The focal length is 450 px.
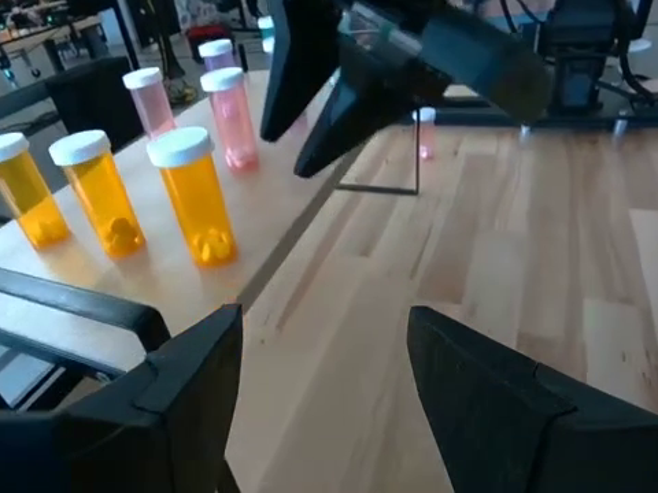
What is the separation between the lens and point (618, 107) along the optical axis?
601mm

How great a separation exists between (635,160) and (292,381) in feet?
1.539

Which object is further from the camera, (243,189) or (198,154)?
(243,189)

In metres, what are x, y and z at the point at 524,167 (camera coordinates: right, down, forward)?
(0.234, -0.095, 0.554)

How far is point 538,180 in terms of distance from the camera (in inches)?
20.73

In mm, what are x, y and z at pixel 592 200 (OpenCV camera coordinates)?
(272, -48, 480)

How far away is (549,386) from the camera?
6.9 cm

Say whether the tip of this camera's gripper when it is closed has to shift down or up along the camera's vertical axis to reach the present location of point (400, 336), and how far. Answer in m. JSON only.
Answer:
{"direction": "down", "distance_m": 0.052}

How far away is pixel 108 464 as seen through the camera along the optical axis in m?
0.039

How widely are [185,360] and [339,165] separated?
23.2 cm

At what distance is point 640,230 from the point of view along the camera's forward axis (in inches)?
17.00

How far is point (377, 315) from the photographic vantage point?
0.382m

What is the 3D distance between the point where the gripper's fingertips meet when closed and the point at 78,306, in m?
0.097

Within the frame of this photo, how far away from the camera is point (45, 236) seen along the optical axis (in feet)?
0.803

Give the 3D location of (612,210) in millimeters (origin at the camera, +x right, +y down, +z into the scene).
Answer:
(281, -36, 463)

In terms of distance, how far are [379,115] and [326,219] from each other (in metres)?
0.290

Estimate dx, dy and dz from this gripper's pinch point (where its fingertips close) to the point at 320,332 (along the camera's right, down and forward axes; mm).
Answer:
(-9, 52, 265)

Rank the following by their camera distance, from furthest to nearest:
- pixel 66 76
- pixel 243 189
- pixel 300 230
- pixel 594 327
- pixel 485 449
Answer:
pixel 66 76 → pixel 594 327 → pixel 243 189 → pixel 300 230 → pixel 485 449

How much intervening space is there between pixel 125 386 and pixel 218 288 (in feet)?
0.465

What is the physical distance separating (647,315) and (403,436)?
0.212 m

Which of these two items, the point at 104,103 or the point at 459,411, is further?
the point at 104,103

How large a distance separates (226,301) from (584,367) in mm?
263

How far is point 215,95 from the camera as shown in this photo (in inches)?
10.50

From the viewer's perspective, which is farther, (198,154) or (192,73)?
(192,73)

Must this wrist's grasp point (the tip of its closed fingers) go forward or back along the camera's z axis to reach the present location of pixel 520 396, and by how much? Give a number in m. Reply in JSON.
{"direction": "back", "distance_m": 0.043}

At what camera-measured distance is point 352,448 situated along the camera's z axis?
0.949 feet

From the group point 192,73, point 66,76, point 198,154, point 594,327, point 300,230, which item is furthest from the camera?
point 192,73
